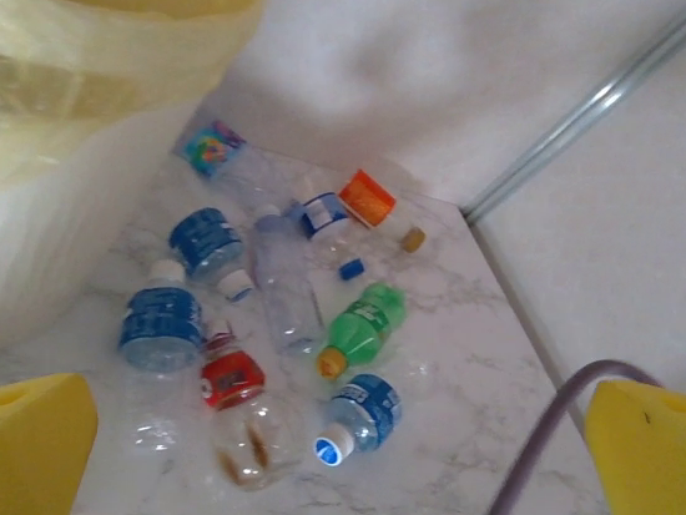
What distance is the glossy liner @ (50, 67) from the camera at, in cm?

17 centimetres

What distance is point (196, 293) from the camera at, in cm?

50 centimetres

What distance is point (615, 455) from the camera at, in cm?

9 centimetres

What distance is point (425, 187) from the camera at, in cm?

92 centimetres

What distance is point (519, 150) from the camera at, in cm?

90 centimetres

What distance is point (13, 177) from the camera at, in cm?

21 centimetres

